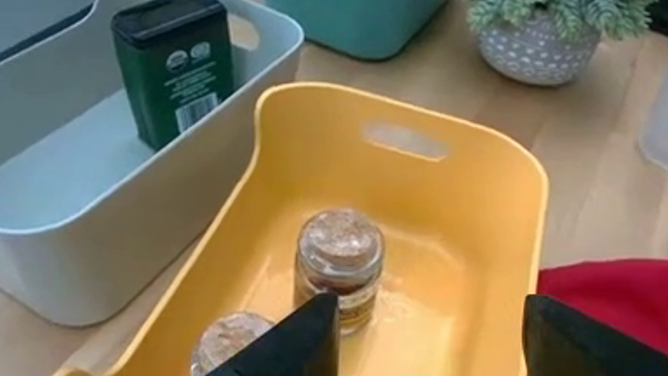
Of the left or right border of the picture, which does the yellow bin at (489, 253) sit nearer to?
right

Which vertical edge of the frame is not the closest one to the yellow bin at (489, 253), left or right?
left

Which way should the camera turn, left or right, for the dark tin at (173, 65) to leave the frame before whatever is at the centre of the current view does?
right

